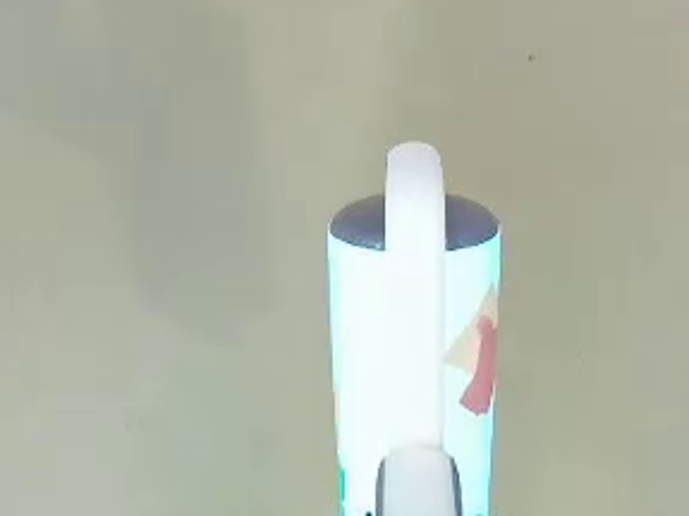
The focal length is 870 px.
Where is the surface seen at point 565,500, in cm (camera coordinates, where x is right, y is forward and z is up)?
(10.4, 38.7, -11.4)

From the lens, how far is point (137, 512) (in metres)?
0.390

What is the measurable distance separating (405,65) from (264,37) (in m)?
0.058

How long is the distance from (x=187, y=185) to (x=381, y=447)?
185 millimetres

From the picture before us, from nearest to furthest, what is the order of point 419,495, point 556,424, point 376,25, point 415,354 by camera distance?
point 419,495 → point 415,354 → point 376,25 → point 556,424

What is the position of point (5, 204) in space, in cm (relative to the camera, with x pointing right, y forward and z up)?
(-14.8, 36.0, 2.6)

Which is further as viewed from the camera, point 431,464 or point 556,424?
point 556,424

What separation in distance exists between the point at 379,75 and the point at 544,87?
0.068 meters

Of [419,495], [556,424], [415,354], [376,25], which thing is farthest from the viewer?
[556,424]

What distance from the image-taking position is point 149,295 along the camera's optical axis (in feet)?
1.206

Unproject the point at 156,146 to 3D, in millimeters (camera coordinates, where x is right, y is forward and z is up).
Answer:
(-78, 354, 47)

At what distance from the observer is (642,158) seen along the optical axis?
0.352 m

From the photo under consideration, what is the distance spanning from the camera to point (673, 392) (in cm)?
37.5

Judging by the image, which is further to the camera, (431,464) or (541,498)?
(541,498)

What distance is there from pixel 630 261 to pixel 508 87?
0.093 meters

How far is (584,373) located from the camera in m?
0.373

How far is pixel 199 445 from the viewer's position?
38.2 cm

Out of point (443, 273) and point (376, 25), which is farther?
point (376, 25)

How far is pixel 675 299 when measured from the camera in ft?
1.199

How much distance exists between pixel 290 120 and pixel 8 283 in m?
0.144

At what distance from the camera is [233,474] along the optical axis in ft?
1.264

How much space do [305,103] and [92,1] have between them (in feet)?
0.329

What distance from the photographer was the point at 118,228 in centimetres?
36.1
